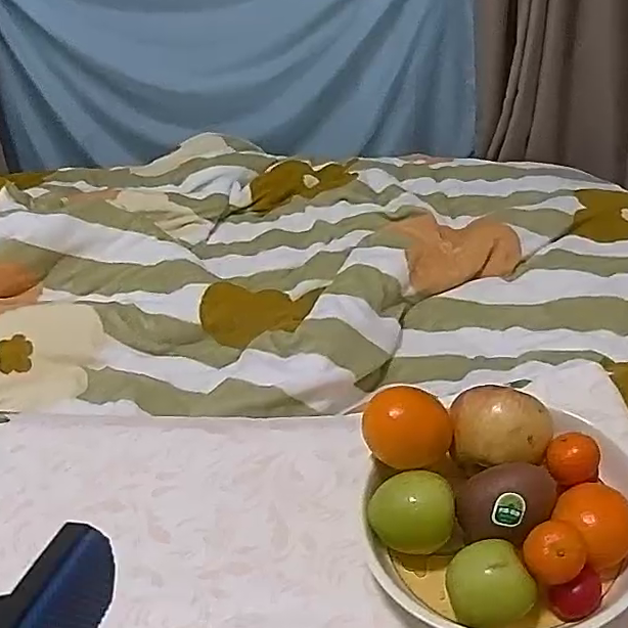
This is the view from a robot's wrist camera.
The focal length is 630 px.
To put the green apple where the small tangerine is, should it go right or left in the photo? Right
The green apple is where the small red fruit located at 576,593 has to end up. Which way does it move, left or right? Left
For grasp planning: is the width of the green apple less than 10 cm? Yep
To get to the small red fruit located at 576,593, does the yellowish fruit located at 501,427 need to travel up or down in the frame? Down
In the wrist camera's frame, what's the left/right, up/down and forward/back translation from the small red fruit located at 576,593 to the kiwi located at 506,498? Left: 3.9 cm; up: 5.4 cm; forward: 2.5 cm
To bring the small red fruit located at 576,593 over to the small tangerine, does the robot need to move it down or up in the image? Up
